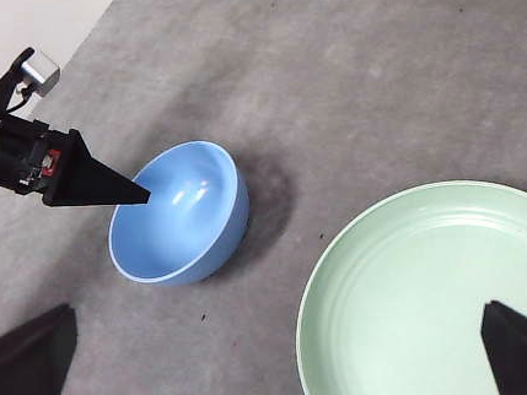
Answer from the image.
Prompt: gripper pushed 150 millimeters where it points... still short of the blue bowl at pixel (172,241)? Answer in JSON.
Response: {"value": true}

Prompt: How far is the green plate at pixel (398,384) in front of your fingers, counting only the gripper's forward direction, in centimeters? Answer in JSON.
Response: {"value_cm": 18.2}

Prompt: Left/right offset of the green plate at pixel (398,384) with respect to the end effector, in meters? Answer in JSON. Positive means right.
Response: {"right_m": 0.076}

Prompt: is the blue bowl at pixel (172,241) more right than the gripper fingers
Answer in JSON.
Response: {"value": false}

